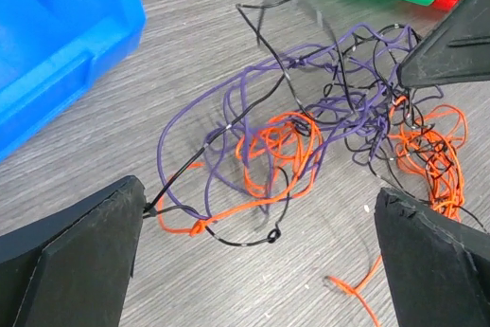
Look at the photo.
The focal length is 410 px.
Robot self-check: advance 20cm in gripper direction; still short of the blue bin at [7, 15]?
No
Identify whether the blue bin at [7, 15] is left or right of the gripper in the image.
left
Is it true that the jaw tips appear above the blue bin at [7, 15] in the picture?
No
